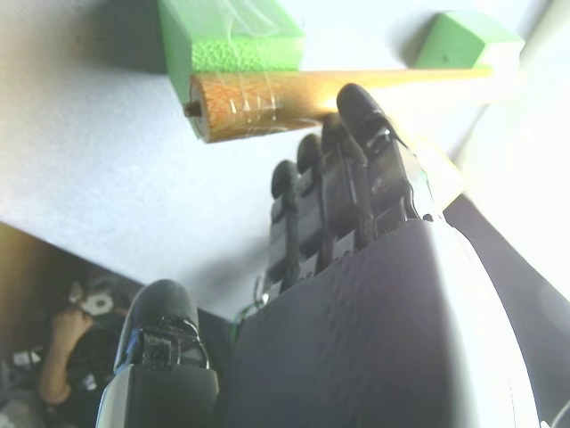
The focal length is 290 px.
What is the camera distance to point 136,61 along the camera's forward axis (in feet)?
0.579

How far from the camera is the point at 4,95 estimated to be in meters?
0.156

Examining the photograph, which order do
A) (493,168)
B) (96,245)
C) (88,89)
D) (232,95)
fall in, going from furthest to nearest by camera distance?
(493,168), (96,245), (88,89), (232,95)

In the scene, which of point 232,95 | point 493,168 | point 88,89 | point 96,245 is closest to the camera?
point 232,95

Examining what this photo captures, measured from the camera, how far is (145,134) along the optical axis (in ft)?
0.711

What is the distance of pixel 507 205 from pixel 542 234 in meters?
0.073

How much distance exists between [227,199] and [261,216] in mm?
72

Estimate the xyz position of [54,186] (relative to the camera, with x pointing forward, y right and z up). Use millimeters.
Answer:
(212, -183, 30)

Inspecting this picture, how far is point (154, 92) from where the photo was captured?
0.644 ft

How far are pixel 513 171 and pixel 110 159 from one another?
0.568m

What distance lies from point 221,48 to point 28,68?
0.119 m

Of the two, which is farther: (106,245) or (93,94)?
(106,245)

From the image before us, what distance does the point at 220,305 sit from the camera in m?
0.585

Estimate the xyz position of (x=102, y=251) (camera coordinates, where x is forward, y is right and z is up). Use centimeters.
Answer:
(29.3, -20.2, -2.3)

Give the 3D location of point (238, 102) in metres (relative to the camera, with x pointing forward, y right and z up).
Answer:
(0.123, -0.028, 0.053)

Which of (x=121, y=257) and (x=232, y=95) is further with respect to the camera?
(x=121, y=257)

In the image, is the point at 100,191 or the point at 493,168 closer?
the point at 100,191

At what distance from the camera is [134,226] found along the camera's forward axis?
0.947ft

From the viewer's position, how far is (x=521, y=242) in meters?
0.526

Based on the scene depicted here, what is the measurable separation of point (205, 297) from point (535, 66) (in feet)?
2.019

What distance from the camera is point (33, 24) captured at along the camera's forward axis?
14.0 cm

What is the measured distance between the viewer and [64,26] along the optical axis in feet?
0.483

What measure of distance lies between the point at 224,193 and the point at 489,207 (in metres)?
0.502
